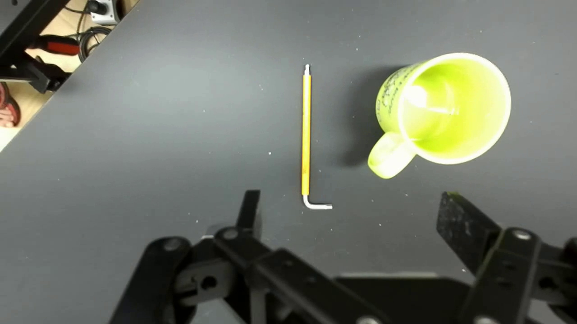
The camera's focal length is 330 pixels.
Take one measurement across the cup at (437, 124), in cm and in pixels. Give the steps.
Real size ≈ 8.6 cm
Opposite edges: (424, 61), (446, 164)
Size in the image = √((446 - 424)² + (164 - 61)²) = 105 px
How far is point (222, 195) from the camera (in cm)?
38.5
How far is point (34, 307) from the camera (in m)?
0.432
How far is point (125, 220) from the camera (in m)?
0.399
